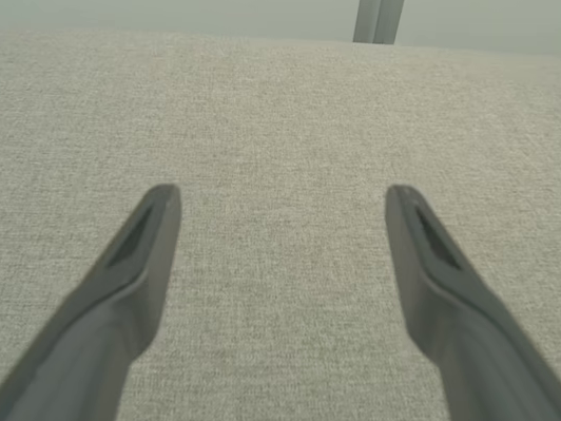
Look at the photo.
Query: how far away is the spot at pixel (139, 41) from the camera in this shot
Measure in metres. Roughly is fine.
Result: That's 0.42 m.
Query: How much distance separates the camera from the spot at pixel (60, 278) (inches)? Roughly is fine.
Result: About 9 in from the camera.
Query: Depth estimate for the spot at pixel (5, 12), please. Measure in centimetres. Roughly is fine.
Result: Roughly 71 cm from the viewpoint.
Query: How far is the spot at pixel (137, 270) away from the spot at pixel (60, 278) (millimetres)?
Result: It's about 155 mm.
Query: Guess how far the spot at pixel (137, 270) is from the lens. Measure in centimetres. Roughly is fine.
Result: About 8 cm from the camera.
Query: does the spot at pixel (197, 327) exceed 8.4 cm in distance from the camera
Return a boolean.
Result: True
